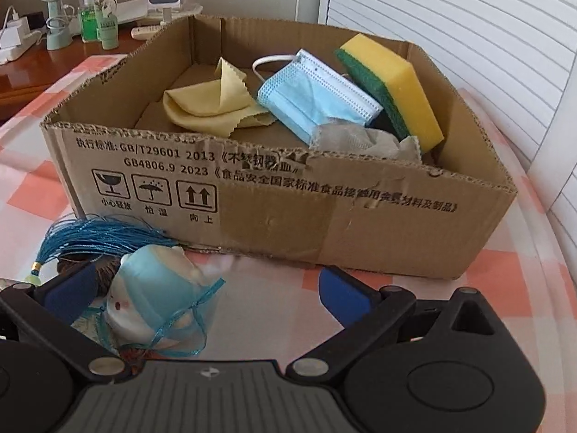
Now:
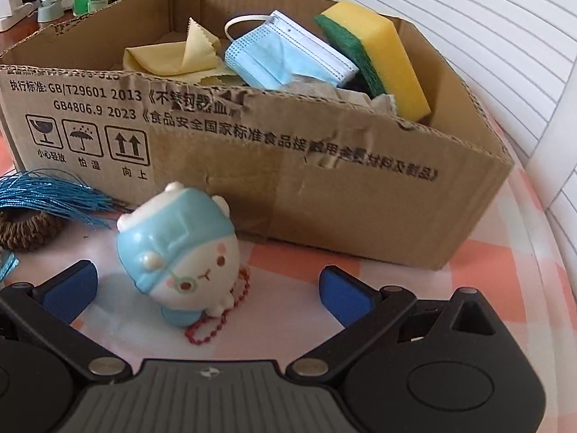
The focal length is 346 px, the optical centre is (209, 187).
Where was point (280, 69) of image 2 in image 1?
[311, 107]
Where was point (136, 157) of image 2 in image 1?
[205, 205]
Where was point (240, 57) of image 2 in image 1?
[273, 96]
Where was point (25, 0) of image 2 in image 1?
[32, 27]
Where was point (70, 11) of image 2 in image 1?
[78, 37]
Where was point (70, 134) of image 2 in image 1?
[139, 186]
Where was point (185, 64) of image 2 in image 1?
[222, 104]
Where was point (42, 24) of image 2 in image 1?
[52, 53]
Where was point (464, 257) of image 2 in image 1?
[476, 265]
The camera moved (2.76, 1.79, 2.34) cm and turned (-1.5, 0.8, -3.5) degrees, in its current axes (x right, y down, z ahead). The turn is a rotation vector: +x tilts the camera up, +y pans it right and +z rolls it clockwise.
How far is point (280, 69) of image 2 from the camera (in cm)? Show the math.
Match in image 1: (311, 107)
Lens distortion: too large to triangulate
Depth by eye ≈ 21.3 cm
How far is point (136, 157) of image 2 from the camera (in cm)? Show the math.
Match in image 1: (205, 205)
Lens distortion: small
Corrected for the turn = (205, 205) rotated by (1.5, -0.8, 3.5) degrees = (199, 196)
Parallax in x = 199 − 136 = 63 px
Pixels from centre = 199 − 209 = -10 px
Depth = (focal length × move right − pixels from centre × move ahead) ÷ parallax = (346 × 2.76 − (-10) × 2.34) ÷ 63 = (954.96 − (-23.4)) ÷ 63 = 978.36 ÷ 63 = 15.5 cm
